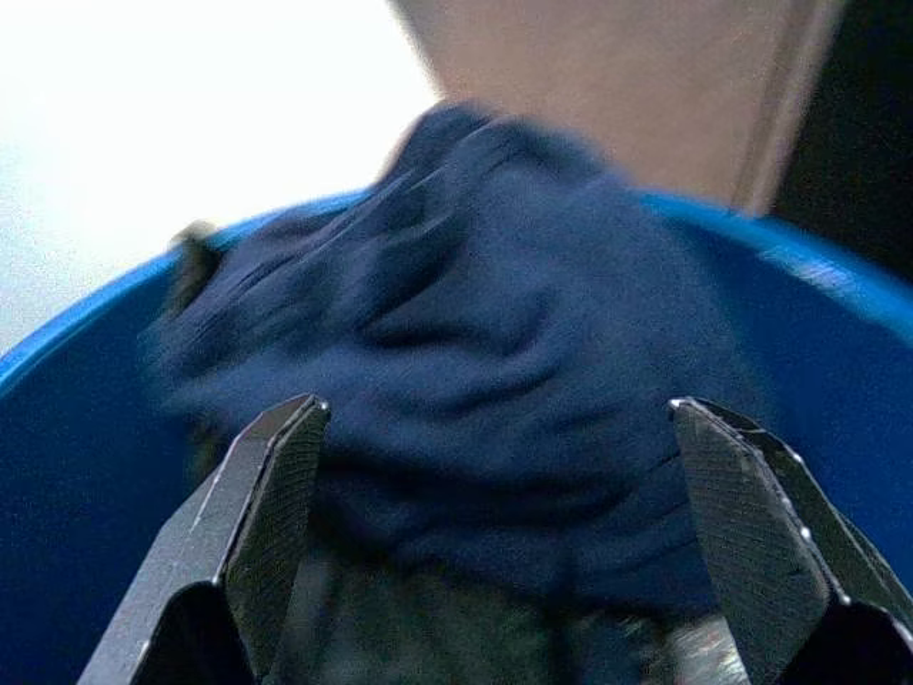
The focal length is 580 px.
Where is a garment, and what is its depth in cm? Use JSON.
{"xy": [500, 321], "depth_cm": 17.2}
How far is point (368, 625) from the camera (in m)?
0.205
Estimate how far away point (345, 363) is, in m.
0.177
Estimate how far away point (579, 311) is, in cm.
17.7
